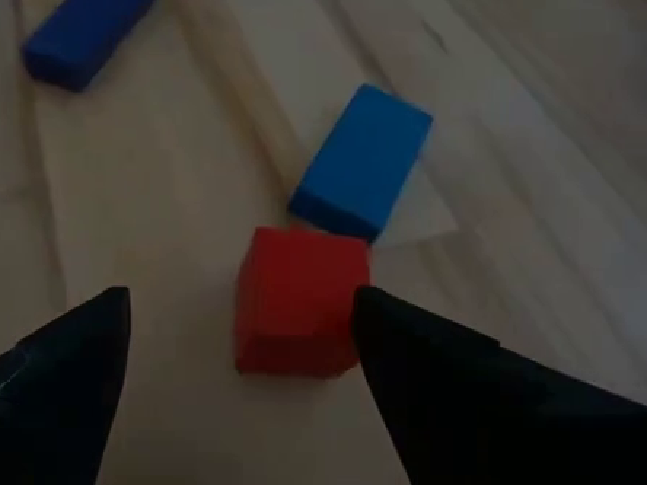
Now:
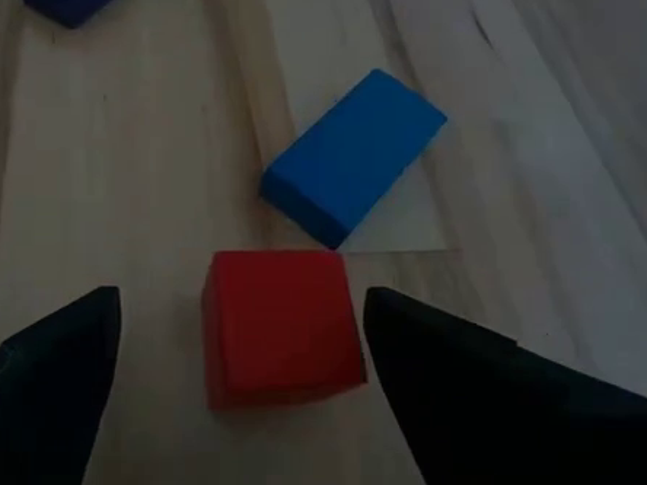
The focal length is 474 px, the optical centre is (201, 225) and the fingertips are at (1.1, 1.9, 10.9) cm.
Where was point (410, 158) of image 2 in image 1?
[412, 158]
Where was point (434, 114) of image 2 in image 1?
[421, 115]
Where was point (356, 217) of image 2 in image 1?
[383, 217]
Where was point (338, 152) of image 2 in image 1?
[353, 162]
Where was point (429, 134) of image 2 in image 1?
[421, 135]
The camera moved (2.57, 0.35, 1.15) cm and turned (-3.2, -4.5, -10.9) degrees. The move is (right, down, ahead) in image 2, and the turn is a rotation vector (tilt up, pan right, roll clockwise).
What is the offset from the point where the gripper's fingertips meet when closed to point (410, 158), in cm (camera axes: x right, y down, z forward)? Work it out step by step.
In image 1: (412, 158)
Lens distortion: small
With the camera's turn undone = (412, 158) rotated by (3.2, 4.5, 10.9) degrees = (472, 175)
Parallax in x = 472 - 410 = 62 px
Pixels from centre = 472 - 201 = 271 px
Depth = (focal length * move right - pixels from centre * move ahead) / parallax = (474 * 2.57 - 271 * 1.15) / 62 = (1218.18 - 311.65) / 62 = 906.53 / 62 = 14.6 cm
Right of the camera = (x - centre x) * depth / focal length = (410 - 201) * 14.6 / 474 = 6.4 cm
Down from the camera = (y - centre y) * depth / focal length = (158 - 225) * 14.6 / 474 = -2.1 cm
From the fingertips = (right, down, depth) - fingertips = (6.4, -2.1, 14.6) - (1.1, 1.9, 10.9) = (5.3, -4.0, 3.7) cm
If I closed now, would that point be between the fingertips? no
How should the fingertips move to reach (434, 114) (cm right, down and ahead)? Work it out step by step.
In image 1: (421, 115)
Lens distortion: small
With the camera's turn undone = (421, 115) rotated by (3.2, 4.5, 10.9) degrees = (492, 131)
Parallax in x = 492 - 434 = 58 px
Pixels from centre = 492 - 201 = 291 px
Depth = (focal length * move right - pixels from centre * move ahead) / parallax = (474 * 2.57 - 291 * 1.15) / 58 = (1218.18 - 334.65) / 58 = 883.53 / 58 = 15.2 cm
Right of the camera = (x - centre x) * depth / focal length = (434 - 201) * 15.2 / 474 = 7.5 cm
Down from the camera = (y - centre y) * depth / focal length = (114 - 225) * 15.2 / 474 = -3.6 cm
From the fingertips = (right, down, depth) - fingertips = (7.5, -3.6, 15.2) - (1.1, 1.9, 10.9) = (6.4, -5.5, 4.3) cm
If I closed now, would that point be between the fingertips? no
